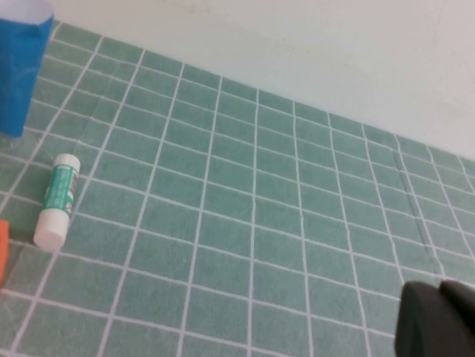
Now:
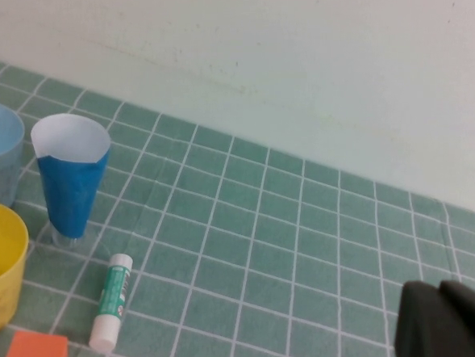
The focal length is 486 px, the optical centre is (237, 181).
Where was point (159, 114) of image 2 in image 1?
[101, 36]
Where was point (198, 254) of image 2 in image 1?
[153, 165]
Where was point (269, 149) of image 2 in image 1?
[222, 77]
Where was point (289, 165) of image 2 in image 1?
[242, 93]
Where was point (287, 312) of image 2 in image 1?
[249, 221]
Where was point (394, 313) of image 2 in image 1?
[355, 225]
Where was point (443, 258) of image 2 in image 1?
[398, 180]
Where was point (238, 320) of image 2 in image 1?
[199, 225]
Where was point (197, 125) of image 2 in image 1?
[144, 50]
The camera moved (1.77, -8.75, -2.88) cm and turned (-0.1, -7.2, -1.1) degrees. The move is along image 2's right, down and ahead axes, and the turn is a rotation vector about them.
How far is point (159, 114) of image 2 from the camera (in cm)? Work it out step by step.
In image 1: (101, 36)
Lens distortion: small
With the camera's turn undone = (101, 36) rotated by (0.1, 7.2, 1.1) degrees = (168, 37)
Shift in y = 37 − 114 = -77 px
Pixels from centre = 37 − 181 = -144 px
Depth = (focal length × move down − pixels from centre × move ahead) ÷ shift = (486 × (-8.75) − (-144) × (-2.88)) ÷ (-77) = (-4252.5 − 414.72) ÷ (-77) = -4667.22 ÷ (-77) = 60.6 cm
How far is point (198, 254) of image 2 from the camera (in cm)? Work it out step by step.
In image 1: (153, 165)
Lens distortion: small
With the camera's turn undone = (153, 165) rotated by (0.1, 7.2, 1.1) degrees = (215, 163)
Shift in y = 163 − 254 = -91 px
Pixels from centre = 163 − 181 = -18 px
Depth = (focal length × move down − pixels from centre × move ahead) ÷ shift = (486 × (-8.75) − (-18) × (-2.88)) ÷ (-91) = (-4252.5 − 51.84) ÷ (-91) = -4304.34 ÷ (-91) = 47.3 cm
